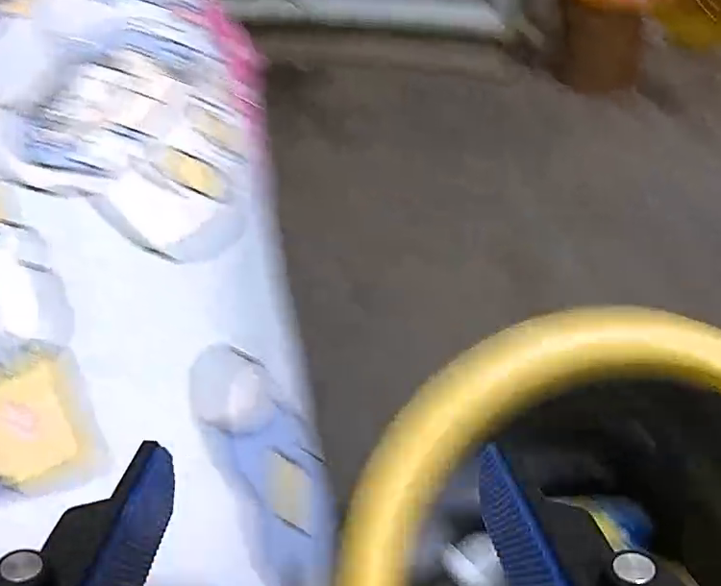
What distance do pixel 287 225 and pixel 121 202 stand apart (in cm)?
73.1

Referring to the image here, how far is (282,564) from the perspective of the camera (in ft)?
0.765

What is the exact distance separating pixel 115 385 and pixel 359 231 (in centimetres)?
79.9

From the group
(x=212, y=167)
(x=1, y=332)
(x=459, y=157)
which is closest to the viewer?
(x=1, y=332)

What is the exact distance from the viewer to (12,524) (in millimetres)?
205

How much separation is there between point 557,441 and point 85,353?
0.905 feet

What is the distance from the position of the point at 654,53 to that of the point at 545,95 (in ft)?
1.302

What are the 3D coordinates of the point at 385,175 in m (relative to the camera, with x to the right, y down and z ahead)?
(0.049, -0.222, 1.104)

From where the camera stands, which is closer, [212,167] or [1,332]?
[1,332]

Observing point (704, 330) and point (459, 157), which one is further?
point (459, 157)

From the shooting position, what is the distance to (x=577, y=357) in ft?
0.971

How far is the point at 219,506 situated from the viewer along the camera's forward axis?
0.225 metres

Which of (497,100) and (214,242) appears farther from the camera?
(497,100)

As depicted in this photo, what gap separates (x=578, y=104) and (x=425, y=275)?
1.900 ft

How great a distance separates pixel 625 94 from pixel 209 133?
3.595ft

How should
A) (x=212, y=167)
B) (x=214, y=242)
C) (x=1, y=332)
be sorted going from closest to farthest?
(x=1, y=332), (x=214, y=242), (x=212, y=167)

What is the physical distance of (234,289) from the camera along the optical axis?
1.099ft

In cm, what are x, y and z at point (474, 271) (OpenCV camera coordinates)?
(18.5, -3.5, 94.9)

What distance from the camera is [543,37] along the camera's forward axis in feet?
4.097

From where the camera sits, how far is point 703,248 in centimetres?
92.1

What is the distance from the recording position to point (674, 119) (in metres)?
1.130

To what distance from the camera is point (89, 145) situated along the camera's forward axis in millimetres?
363

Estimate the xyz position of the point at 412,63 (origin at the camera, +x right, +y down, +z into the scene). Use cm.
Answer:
(12.8, -54.0, 132.1)
